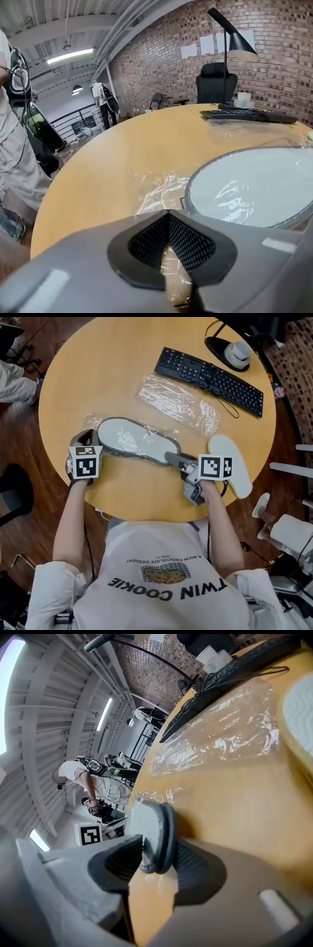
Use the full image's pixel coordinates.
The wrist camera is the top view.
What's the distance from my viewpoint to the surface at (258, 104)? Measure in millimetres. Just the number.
973
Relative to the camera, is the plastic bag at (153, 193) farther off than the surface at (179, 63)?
No.
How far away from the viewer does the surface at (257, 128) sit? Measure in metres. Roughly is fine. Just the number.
0.24
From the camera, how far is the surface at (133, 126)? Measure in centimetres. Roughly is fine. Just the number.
46
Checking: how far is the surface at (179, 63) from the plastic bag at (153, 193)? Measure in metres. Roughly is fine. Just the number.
2.31
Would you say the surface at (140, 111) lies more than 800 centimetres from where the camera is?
No.
